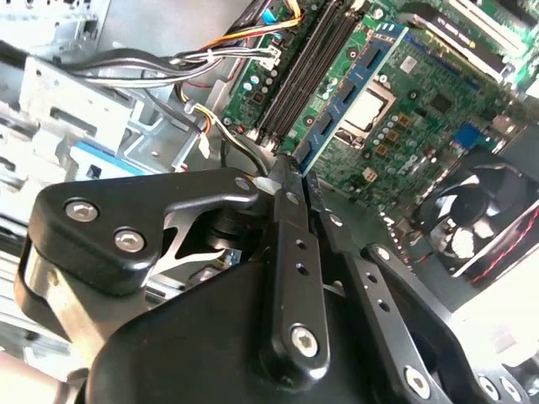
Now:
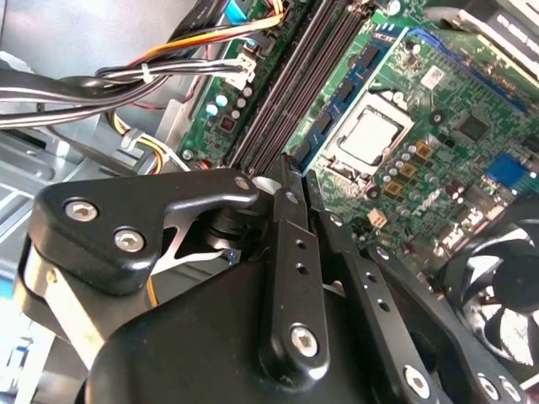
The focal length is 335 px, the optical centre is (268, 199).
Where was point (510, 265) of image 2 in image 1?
[462, 197]
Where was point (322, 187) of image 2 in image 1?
[327, 149]
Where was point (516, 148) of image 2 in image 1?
[476, 119]
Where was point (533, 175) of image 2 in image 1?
[488, 139]
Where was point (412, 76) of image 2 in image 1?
[393, 63]
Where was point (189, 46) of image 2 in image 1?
[238, 38]
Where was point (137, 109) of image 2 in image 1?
[193, 88]
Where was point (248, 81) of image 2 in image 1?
[274, 64]
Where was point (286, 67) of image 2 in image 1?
[302, 55]
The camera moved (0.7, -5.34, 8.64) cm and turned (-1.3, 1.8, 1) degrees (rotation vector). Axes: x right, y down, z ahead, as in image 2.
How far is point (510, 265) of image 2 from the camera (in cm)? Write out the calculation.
Same point in image 1: (462, 197)
Lens distortion: small
Without the rotation = (462, 197) rotated by (1.3, -1.8, -1) degrees = (448, 186)
Parallax in y = 186 − 265 = -79 px
Pixels from centre = 186 − 199 = -13 px
Depth = (focal length × move down − pixels from centre × move ahead) / parallax = (335 × (-5.34) − (-13) × 8.64) / (-79) = (-1788.9 − (-112.32)) / (-79) = -1676.58 / (-79) = 21.2 cm
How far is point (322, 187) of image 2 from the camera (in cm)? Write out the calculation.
Same point in image 1: (327, 149)
Lens distortion: small
Without the rotation = (327, 149) rotated by (1.3, -1.8, -1) degrees = (315, 141)
Parallax in y = 141 − 187 = -46 px
Pixels from centre = 141 − 199 = -58 px
Depth = (focal length × move down − pixels from centre × move ahead) / parallax = (335 × (-5.34) − (-58) × 8.64) / (-46) = (-1788.9 − (-501.12)) / (-46) = -1287.78 / (-46) = 28.0 cm
